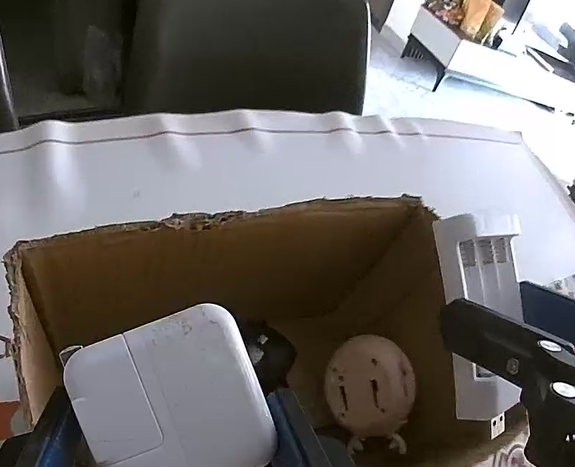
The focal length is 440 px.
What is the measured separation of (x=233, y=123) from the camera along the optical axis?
19.61 inches

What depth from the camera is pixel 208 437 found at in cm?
9.3

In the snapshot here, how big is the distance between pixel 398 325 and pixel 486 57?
101.94 inches

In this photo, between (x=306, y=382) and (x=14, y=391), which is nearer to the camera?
(x=14, y=391)

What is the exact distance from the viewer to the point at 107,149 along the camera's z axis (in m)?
0.421

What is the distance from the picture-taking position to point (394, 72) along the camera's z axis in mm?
2450

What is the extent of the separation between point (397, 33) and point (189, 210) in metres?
2.751

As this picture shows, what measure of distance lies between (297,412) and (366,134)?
50.8 cm

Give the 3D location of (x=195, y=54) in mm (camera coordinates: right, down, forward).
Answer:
(-121, -267, 607)

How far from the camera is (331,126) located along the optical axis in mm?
552

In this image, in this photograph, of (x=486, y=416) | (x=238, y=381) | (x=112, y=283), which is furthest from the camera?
(x=112, y=283)

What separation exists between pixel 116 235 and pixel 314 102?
0.585 metres

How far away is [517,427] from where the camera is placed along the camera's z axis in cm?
19.6

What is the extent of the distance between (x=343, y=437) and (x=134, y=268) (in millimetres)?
193

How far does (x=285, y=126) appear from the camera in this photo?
52.4 centimetres

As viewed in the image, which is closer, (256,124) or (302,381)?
(302,381)

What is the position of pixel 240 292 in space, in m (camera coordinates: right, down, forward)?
(-0.029, 0.037, 0.274)

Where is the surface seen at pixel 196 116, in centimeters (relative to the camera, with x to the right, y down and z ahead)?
(-9.9, -13.5, 48.7)

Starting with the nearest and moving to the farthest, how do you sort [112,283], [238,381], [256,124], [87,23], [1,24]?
[238,381] < [112,283] < [256,124] < [87,23] < [1,24]

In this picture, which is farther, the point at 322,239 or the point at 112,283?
the point at 322,239

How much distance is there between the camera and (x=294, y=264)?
26.9 cm

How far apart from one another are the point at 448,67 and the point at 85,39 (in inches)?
75.32

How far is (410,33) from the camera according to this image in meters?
2.528
